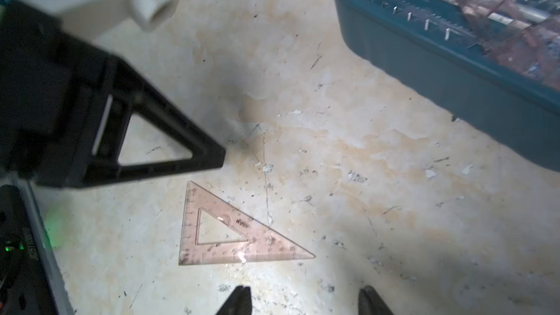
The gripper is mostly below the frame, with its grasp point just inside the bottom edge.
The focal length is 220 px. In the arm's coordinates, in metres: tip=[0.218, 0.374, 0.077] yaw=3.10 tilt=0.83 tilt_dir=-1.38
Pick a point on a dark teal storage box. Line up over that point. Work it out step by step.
Dark teal storage box: pixel (549, 126)
Where the gripper would land: (323, 282)
Offset right in the image ≈ 0.129 m
Offset up in the image ≈ 0.077 m
Image right, in the arm's axes = (cos(yaw), sin(yaw)) = (cos(3.10), sin(3.10)) = (-0.999, 0.042)
Image up, in the arm's axes = (-sin(yaw), cos(yaw)) = (-0.042, -0.999)
Move = offset right · image right + offset up · image up = 0.129 · (-0.999, 0.042) + 0.077 · (-0.042, -0.999) = (-0.132, -0.072) m
New position = tip + move = (0.218, 0.374) + (-0.132, -0.072) = (0.086, 0.302) m
Distance to move = √((-0.132)² + (-0.072)²) = 0.150 m
Lined up before moving (within 0.02 m)? 0.150 ≥ 0.02, so no
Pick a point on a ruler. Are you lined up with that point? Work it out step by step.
Ruler: pixel (258, 244)
Where the gripper would land: (323, 282)
Offset right in the image ≈ -0.051 m
Offset up in the image ≈ 0.024 m
Image right, in the arm's axes = (cos(yaw), sin(yaw)) = (cos(3.10), sin(3.10)) = (-0.999, 0.042)
Image up, in the arm's axes = (-sin(yaw), cos(yaw)) = (-0.042, -0.999)
Move = offset right · image right + offset up · image up = -0.051 · (-0.999, 0.042) + 0.024 · (-0.042, -0.999) = (0.050, -0.026) m
New position = tip + move = (0.218, 0.374) + (0.050, -0.026) = (0.268, 0.348) m
Distance to move = √(0.050² + (-0.026)²) = 0.056 m
Lined up (within 0.02 m)? 0.056 ≥ 0.02, so no
